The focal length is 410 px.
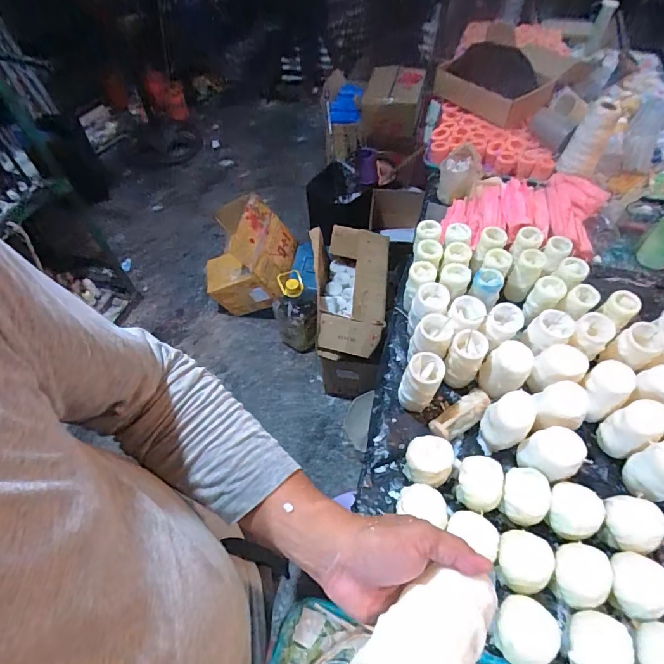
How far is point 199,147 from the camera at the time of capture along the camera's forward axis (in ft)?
7.622

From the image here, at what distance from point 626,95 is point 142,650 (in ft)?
5.369

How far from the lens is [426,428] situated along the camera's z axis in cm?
70.1

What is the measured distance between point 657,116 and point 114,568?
1.578 m

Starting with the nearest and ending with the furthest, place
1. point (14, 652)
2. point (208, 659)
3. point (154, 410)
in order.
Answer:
point (14, 652), point (208, 659), point (154, 410)

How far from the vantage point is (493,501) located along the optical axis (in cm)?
58.5

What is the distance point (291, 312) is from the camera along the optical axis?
4.870 ft

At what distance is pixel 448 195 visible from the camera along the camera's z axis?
1064 mm

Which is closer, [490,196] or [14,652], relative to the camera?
[14,652]

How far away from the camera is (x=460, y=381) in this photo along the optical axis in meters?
0.734

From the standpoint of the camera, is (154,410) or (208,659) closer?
(208,659)

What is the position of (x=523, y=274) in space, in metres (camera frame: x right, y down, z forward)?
(0.376, -0.112, 0.808)

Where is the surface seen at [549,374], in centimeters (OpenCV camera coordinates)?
(36.7, 7.2, 68.7)

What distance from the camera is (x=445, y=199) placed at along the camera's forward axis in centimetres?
108.1

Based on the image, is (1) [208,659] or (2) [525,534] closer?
(1) [208,659]

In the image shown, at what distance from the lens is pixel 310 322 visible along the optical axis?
150.4 centimetres

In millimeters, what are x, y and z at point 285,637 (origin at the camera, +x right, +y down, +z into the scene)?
(-61, 401, 531)

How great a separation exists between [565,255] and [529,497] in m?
0.481

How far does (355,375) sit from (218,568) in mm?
1037

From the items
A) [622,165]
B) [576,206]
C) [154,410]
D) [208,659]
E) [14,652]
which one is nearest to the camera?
[14,652]

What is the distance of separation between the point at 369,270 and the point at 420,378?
69.9 cm

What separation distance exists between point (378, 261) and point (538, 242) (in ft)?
1.774

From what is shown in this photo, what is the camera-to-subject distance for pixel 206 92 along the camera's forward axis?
253.7 centimetres
